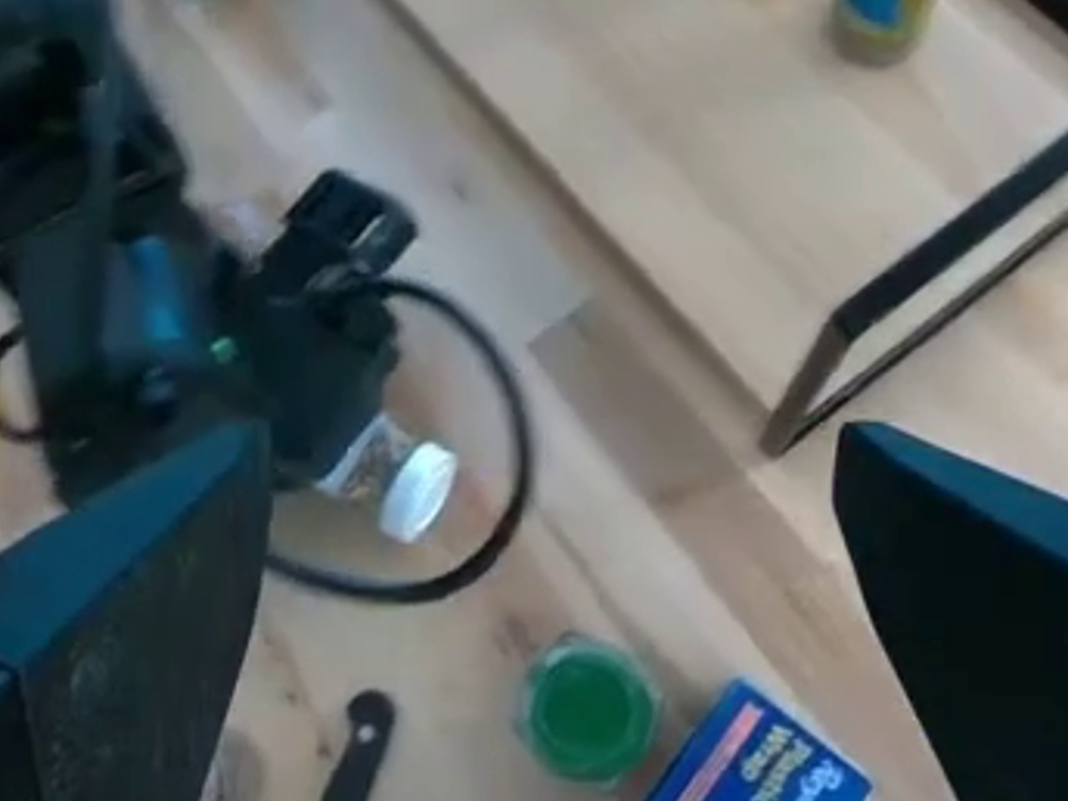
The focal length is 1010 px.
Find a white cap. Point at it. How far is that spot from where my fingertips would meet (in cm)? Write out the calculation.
Where the fingertips would meet: at (561, 462), depth ≈ 10.9 cm
White cap: at (423, 482), depth ≈ 43.8 cm
Ahead = object depth - fingertip depth = 43.8 - 10.9 = 32.9 cm
Right of the fingertips ≈ -2.8 cm
Down from the fingertips ≈ 6.5 cm
Distance = sqrt(ahead^2 + right^2 + down^2) = sqrt(32.9^2 + (-2.8)^2 + 6.5^2) = 33.7 cm
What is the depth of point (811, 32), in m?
0.48
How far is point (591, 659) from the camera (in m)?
0.33
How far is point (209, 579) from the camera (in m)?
0.09
